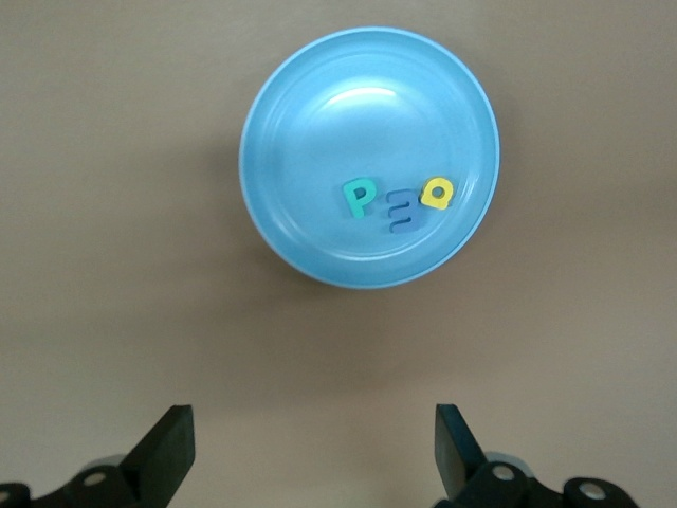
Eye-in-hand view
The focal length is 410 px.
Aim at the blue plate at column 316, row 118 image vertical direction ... Up
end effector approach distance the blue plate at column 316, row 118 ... 0.162m
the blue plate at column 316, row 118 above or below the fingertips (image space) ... Above
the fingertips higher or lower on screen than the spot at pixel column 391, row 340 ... Lower
